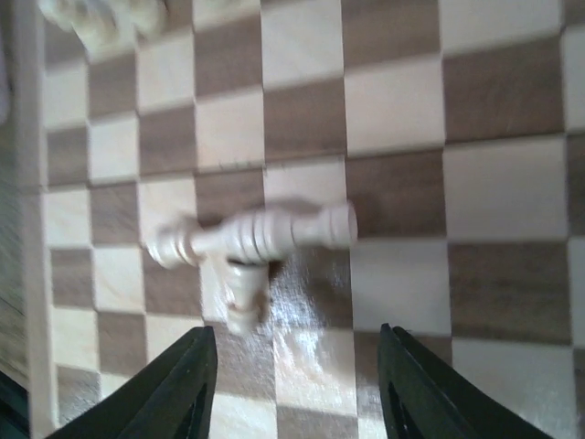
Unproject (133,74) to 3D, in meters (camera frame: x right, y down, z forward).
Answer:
(-0.069, -0.064, 0.156)

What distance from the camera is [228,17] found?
138 millimetres

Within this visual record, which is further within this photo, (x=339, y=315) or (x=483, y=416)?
(x=339, y=315)

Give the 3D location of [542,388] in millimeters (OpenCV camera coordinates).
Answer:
(72, 48, 100)

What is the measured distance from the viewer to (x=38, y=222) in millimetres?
181

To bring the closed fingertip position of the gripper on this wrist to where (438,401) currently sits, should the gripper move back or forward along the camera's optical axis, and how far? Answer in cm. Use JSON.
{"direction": "back", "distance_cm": 3.7}

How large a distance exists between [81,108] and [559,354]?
0.21 meters

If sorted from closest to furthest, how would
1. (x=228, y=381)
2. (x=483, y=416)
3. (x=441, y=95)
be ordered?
(x=483, y=416), (x=441, y=95), (x=228, y=381)

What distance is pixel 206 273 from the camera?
143 millimetres

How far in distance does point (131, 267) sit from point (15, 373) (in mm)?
151

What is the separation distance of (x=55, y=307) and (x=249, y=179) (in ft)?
0.42

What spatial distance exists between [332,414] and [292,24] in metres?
0.14

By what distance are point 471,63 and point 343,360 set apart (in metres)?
0.10

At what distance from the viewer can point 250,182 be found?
0.13 meters

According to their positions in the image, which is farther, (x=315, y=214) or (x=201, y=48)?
(x=201, y=48)

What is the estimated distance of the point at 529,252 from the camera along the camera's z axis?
101 millimetres

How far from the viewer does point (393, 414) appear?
0.08m

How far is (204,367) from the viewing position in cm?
8.4

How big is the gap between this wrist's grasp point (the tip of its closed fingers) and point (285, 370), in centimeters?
4.1

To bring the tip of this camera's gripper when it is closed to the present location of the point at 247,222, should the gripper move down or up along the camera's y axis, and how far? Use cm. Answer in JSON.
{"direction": "up", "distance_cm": 3.3}

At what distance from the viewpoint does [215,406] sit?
5.62 inches

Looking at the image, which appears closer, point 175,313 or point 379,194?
point 379,194

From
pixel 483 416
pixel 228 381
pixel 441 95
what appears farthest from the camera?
pixel 228 381

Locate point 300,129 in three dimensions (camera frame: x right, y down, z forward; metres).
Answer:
(0.003, -0.032, 0.127)

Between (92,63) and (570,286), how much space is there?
20.5cm

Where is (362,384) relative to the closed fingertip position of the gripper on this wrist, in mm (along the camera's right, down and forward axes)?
(23, 21, 25)

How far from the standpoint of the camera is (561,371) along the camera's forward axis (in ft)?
0.32
